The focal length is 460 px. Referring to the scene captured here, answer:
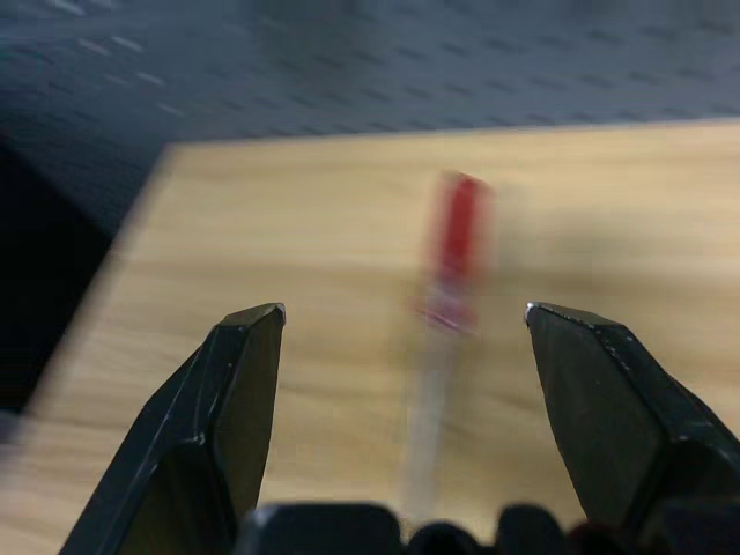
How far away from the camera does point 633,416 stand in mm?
66

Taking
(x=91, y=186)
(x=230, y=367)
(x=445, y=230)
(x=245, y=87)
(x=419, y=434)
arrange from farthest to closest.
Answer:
(x=91, y=186) → (x=245, y=87) → (x=445, y=230) → (x=419, y=434) → (x=230, y=367)

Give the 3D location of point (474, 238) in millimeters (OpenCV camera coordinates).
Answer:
(55, -21, 239)

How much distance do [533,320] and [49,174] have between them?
51.2 centimetres

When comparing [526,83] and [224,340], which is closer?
[224,340]

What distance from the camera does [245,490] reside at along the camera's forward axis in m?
0.072

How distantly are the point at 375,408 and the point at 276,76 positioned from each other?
20.3 cm

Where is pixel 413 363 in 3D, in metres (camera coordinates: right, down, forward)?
(0.020, 0.040, 0.215)

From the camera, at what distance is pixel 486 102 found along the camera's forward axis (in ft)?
0.856

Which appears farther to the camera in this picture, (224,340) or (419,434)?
(419,434)

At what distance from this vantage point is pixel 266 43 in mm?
257

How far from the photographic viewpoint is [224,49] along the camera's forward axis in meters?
0.266

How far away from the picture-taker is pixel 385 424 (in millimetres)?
204

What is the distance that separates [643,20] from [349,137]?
17.5 centimetres

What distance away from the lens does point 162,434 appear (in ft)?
0.206

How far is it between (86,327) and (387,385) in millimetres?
195

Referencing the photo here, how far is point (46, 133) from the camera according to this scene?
0.395 m

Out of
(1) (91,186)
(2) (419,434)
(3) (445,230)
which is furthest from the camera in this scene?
(1) (91,186)

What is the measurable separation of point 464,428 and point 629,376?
0.133m

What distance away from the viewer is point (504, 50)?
0.765 feet

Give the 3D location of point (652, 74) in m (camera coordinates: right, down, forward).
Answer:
(0.144, -0.104, 0.229)

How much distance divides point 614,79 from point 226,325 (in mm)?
244

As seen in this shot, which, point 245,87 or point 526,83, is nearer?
point 526,83
